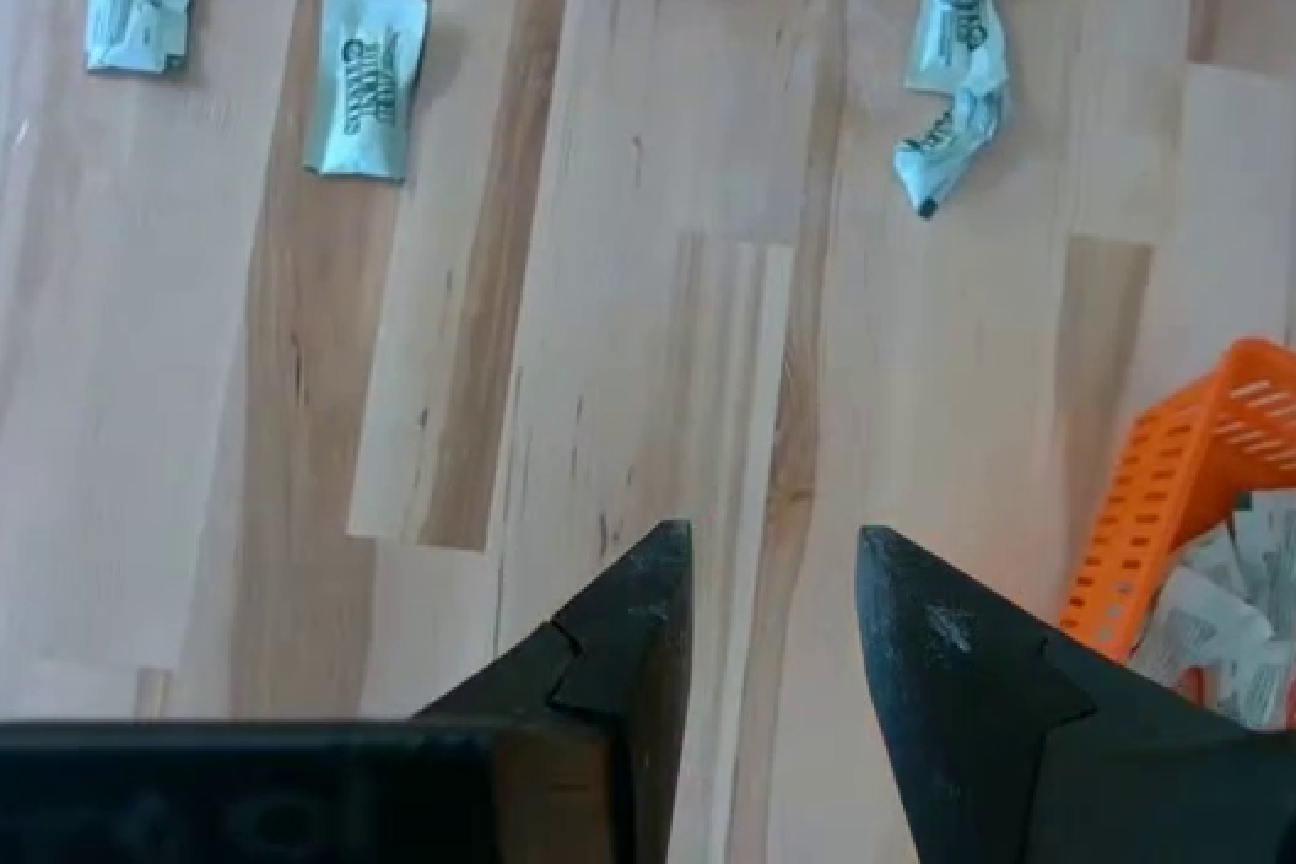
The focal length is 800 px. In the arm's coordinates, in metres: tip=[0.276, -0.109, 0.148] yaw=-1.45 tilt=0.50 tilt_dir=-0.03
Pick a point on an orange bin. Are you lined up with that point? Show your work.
Orange bin: pixel (1272, 425)
Where the gripper would land: (707, 554)
Error right in the image ≈ 0.172 m
Error up in the image ≈ 0.039 m
Image right, in the arm's axes = (cos(yaw), sin(yaw)) = (cos(-1.45), sin(-1.45)) = (0.121, -0.993)
Image up, in the arm's axes = (-sin(yaw), cos(yaw)) = (0.993, 0.121)
Move = error right · image right + error up · image up = 0.172 · (0.121, -0.993) + 0.039 · (0.993, 0.121) = (0.060, -0.166) m
New position = tip + move = (0.276, -0.109) + (0.060, -0.166) = (0.336, -0.275) m
Length of the move = √(0.060² + (-0.166)²) = 0.177 m
Lined up (within 0.02 m)? 0.177 ≥ 0.02, so no
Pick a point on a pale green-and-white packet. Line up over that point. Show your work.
Pale green-and-white packet: pixel (371, 20)
Where the gripper would land: (707, 554)
Error right in the image ≈ -0.111 m
Error up in the image ≈ 0.174 m
Image right, in the arm's axes = (cos(yaw), sin(yaw)) = (cos(-1.45), sin(-1.45)) = (0.121, -0.993)
Image up, in the arm's axes = (-sin(yaw), cos(yaw)) = (0.993, 0.121)
Move = error right · image right + error up · image up = -0.111 · (0.121, -0.993) + 0.174 · (0.993, 0.121) = (0.159, 0.131) m
New position = tip + move = (0.276, -0.109) + (0.159, 0.131) = (0.435, 0.022) m
Length of the move = √(0.159² + 0.131²) = 0.206 m
Lined up to begin with (within 0.02 m)? 0.206 ≥ 0.02, so no
